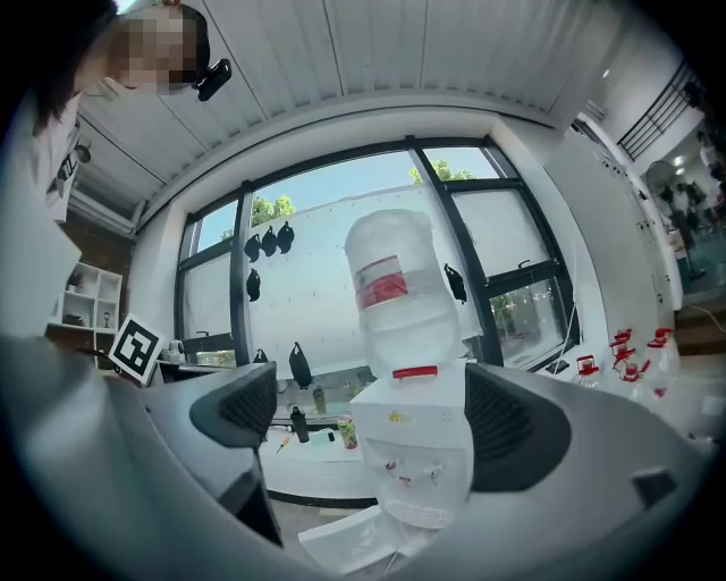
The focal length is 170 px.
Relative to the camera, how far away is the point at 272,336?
116.9 centimetres

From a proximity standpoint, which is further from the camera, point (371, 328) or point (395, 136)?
point (395, 136)

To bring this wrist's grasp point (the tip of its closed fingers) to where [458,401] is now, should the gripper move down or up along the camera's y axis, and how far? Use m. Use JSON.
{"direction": "down", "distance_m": 0.168}

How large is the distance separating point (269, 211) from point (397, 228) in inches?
60.28

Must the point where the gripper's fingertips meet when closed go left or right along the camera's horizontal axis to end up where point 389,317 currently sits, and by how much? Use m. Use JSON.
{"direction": "right", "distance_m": 0.066}

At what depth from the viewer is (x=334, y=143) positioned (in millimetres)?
1330

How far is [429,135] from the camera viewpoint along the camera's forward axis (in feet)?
4.376

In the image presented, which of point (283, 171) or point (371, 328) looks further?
point (283, 171)

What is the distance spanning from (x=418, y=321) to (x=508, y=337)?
119.0 cm

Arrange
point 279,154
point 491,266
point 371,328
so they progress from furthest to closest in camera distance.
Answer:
1. point 279,154
2. point 491,266
3. point 371,328

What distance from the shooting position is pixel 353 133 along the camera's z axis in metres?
1.256

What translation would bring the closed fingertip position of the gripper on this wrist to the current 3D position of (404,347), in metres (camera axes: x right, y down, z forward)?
(0.098, 0.086, 0.260)

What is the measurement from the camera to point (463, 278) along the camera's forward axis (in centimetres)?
106.3

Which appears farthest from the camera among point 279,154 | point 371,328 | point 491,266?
point 279,154

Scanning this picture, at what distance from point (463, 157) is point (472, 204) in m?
0.713

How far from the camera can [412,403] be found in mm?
309

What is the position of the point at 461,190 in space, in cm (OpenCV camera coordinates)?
(80.3, -79.5, 119.1)

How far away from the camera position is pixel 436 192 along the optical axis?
1183mm

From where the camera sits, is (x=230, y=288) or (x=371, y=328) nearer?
(x=371, y=328)

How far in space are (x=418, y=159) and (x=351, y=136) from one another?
655 millimetres

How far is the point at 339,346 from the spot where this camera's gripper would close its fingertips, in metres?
1.081

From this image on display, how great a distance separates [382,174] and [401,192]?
28.7 cm

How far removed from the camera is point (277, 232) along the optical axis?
4.409 ft

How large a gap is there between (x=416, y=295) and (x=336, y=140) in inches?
67.24

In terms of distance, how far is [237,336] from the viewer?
111.0cm

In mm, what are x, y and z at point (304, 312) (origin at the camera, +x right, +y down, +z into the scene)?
(-428, 190, 1185)

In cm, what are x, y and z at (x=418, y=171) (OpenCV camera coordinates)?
(49.4, -104.6, 135.3)
